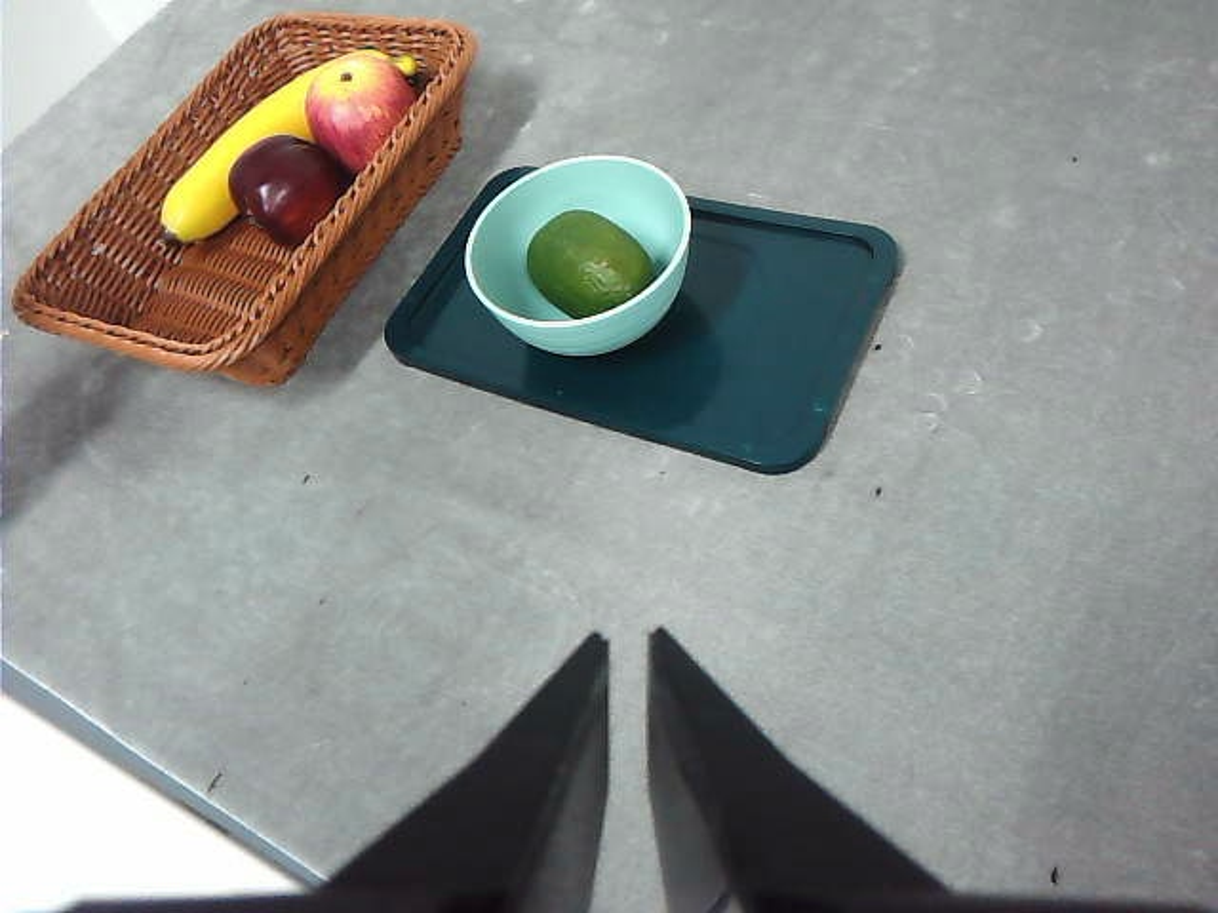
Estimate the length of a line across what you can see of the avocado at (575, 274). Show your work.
True size ≈ 5.4 cm
Endpoints: (549, 301), (622, 229)
Apparent size = √((622 - 549)² + (301 - 229)²) = 103 px
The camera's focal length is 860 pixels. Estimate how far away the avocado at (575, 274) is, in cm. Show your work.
Distance = focal length · true size / apparent size = 860 · 5.4 / 103 = 45.1 cm
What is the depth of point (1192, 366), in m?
0.403
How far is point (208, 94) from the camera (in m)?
0.593
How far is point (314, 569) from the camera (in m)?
0.438
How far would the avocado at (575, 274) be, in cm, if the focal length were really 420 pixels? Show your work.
Distance = focal length · true size / apparent size = 420 · 5.4 / 103 = 22.0 cm
